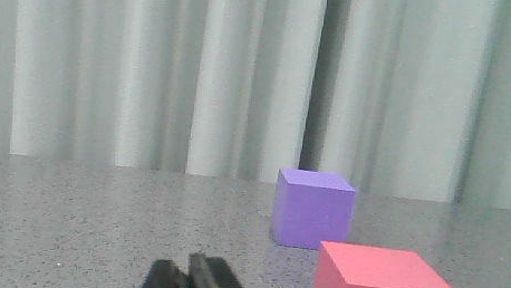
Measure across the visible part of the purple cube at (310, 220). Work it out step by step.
Physical size: about 7.3 cm
Edge pixels: (307, 247), (318, 172)
Apparent size = sqrt((318 - 307)^2 + (247 - 172)^2) = 76 px
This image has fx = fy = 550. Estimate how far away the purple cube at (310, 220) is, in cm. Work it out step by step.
Distance from the camera = focal length * physical size / apparent size = 550 * 7.3 / 76 = 52.8 cm
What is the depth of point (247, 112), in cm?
72.9
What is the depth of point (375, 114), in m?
0.733
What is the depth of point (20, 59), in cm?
68.1
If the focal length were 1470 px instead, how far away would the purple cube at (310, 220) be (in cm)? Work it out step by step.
Distance from the camera = focal length * physical size / apparent size = 1470 * 7.3 / 76 = 141.2 cm
